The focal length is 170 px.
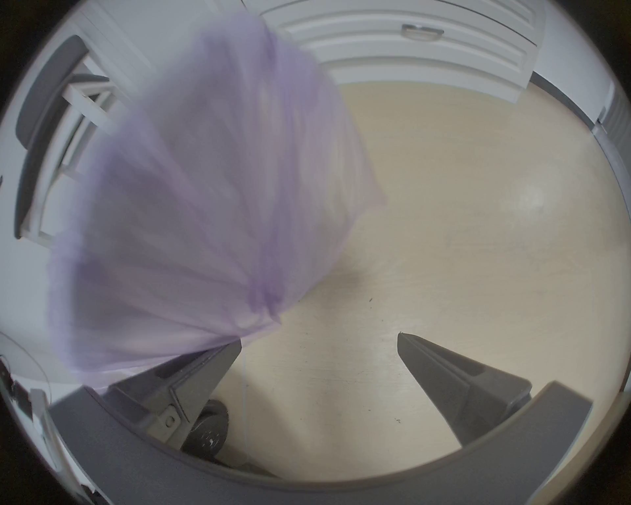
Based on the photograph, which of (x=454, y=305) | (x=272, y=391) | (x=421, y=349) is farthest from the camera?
(x=272, y=391)

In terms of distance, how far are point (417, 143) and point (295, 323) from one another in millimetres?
389

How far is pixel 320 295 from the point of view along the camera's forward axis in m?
0.242

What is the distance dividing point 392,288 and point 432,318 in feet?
0.229

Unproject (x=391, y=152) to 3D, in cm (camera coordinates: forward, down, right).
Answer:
(27.3, -18.8, 14.2)

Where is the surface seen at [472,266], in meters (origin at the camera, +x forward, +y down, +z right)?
(0.194, 0.019, 0.228)

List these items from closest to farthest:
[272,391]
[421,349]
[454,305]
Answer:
[421,349], [454,305], [272,391]

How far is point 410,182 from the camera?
249mm

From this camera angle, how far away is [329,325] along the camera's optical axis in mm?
227

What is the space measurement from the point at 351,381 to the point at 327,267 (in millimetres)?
167

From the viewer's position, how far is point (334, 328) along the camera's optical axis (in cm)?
22.5

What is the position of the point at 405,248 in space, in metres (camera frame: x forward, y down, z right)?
(0.227, -0.006, 0.129)

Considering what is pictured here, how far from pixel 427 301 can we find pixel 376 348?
0.306 feet

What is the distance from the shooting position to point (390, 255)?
23.1cm

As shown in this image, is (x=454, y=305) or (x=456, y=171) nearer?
(x=454, y=305)

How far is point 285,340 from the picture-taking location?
23.6 cm

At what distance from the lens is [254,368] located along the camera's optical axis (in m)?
0.235

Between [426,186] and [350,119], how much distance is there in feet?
0.769

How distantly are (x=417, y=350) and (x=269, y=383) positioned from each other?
0.251 meters

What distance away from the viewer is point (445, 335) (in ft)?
0.599

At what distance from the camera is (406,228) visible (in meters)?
0.234

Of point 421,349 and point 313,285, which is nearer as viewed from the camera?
point 421,349

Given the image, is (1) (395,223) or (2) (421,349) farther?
(1) (395,223)
